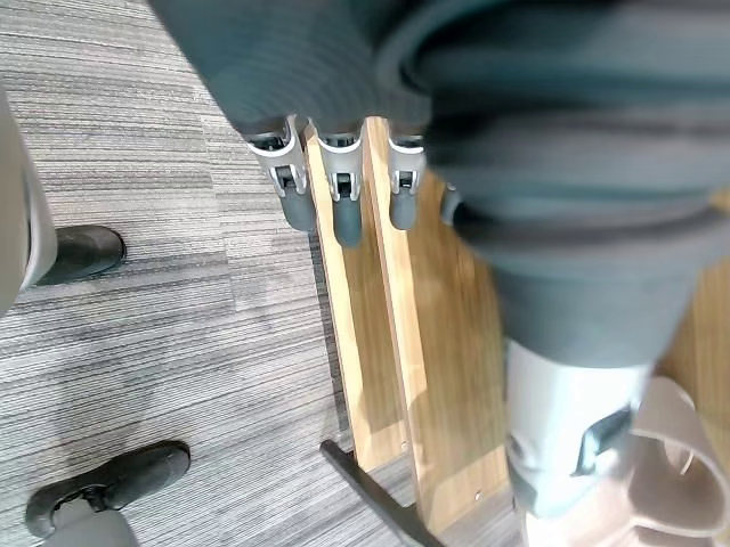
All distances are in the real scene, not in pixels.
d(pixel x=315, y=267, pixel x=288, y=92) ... 528mm
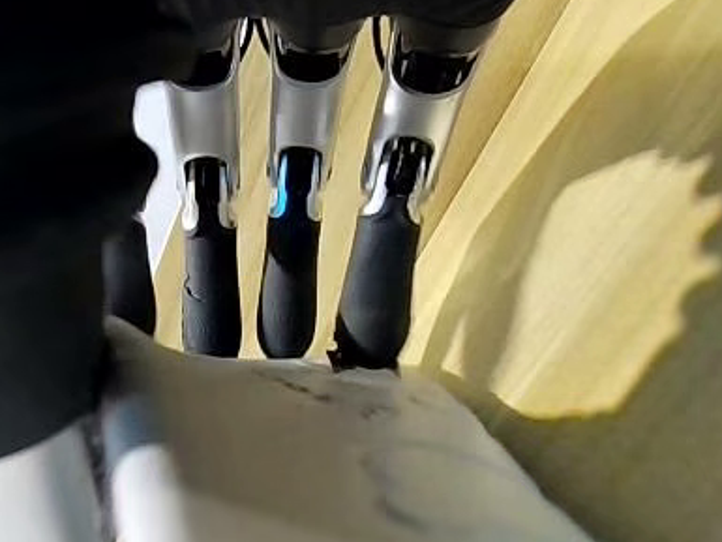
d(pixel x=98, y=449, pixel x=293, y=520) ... 25mm
